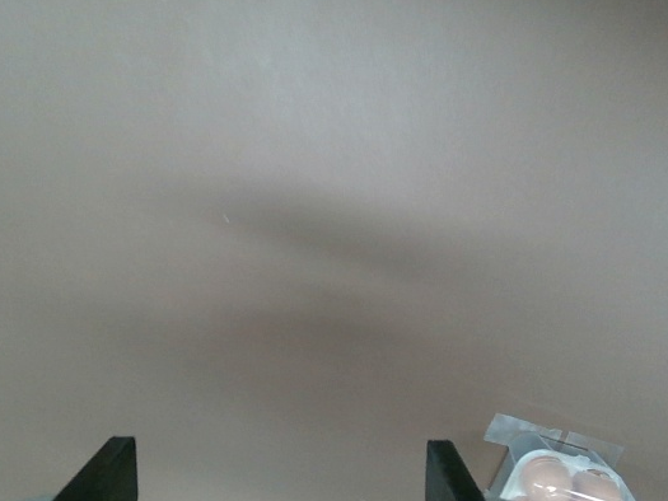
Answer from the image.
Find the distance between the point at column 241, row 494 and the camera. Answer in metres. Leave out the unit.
0.490
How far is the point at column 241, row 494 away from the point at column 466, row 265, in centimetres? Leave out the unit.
32.0
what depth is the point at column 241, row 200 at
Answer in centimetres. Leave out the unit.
42.2
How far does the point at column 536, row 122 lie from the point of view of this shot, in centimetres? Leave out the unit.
40.9
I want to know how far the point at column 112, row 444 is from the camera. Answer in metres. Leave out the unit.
0.137
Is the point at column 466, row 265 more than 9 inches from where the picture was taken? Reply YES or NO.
YES
